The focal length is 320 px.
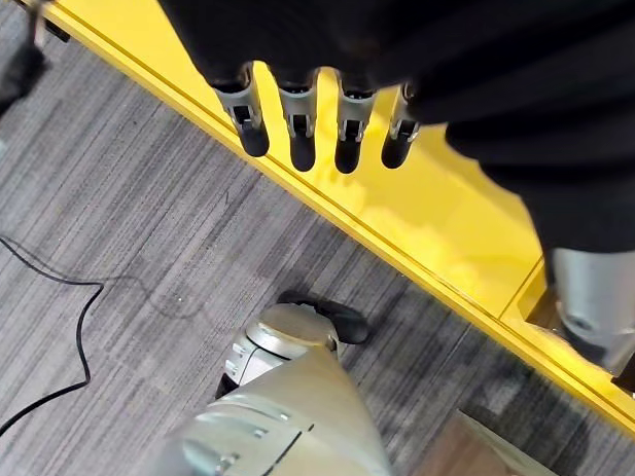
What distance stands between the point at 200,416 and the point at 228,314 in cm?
48.4

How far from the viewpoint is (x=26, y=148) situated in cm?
71.4

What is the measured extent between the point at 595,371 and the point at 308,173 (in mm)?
350

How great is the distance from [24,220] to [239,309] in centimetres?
50.6

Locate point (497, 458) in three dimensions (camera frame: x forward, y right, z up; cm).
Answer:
(47.2, 27.6, -33.8)

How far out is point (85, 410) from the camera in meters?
0.68

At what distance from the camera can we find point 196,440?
189 mm

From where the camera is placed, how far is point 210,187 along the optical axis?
700mm

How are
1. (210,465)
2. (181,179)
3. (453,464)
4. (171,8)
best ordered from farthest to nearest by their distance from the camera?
(181,179)
(453,464)
(210,465)
(171,8)

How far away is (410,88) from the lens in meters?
0.07

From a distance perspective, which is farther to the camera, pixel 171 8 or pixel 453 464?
pixel 453 464

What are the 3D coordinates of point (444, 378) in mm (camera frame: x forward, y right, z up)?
(665, 268, -299)

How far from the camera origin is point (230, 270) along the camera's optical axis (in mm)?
689

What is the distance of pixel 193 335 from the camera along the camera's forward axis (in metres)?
0.68

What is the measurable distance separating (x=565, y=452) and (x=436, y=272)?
26.02 inches

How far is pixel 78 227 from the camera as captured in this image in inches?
27.63

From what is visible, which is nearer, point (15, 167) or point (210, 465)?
point (210, 465)

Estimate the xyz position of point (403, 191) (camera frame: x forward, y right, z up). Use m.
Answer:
(0.348, 0.093, 0.049)

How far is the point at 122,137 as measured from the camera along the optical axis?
709 mm

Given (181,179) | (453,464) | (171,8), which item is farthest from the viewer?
(181,179)

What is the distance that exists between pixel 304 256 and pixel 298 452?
0.51m

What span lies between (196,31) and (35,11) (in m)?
0.51
